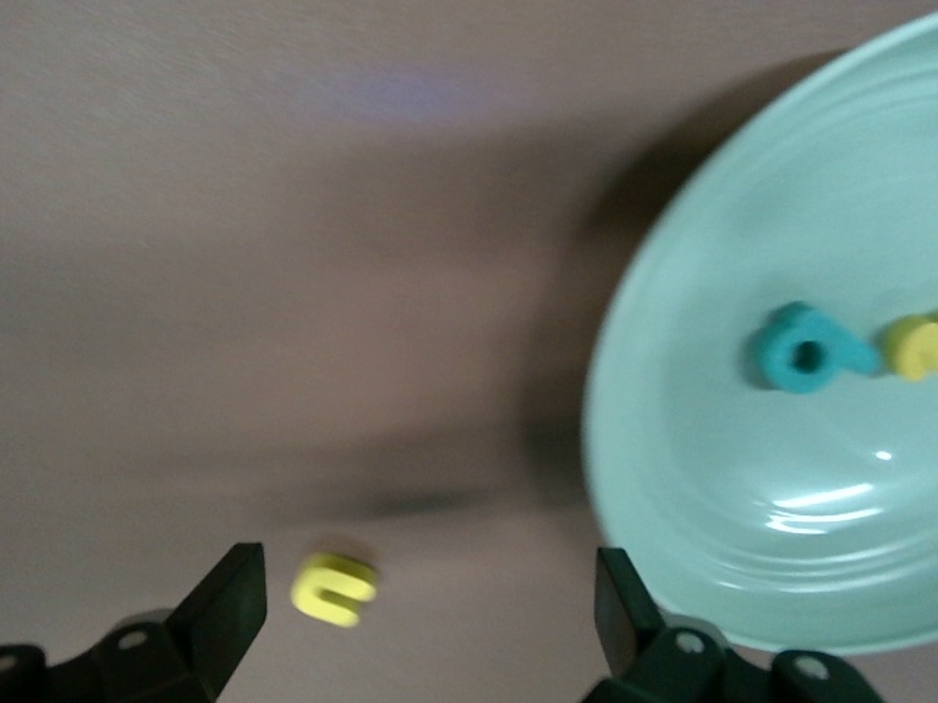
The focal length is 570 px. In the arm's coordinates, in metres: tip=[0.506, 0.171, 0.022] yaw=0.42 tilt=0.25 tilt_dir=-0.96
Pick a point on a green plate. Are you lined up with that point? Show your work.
Green plate: pixel (702, 482)
Spot straight below the gripper: (435, 500)
Offset right in the picture ≈ 0.089 m
Offset up in the picture ≈ 0.006 m
Picture right, in the arm's axes = (cos(yaw), sin(yaw)) = (cos(0.42), sin(0.42)) = (0.913, 0.408)
Picture up, in the arm's axes = (-sin(yaw), cos(yaw)) = (-0.408, 0.913)
Move = offset right × picture right + offset up × picture up = 0.089 × (0.913, 0.408) + 0.006 × (-0.408, 0.913) = (0.079, 0.042) m
New position = tip + move = (0.506, 0.171) + (0.079, 0.042) = (0.585, 0.213) m
Length of the move = √(0.079² + 0.042²) = 0.089 m
Lined up (within 0.02 m)? 0.089 ≥ 0.02, so no
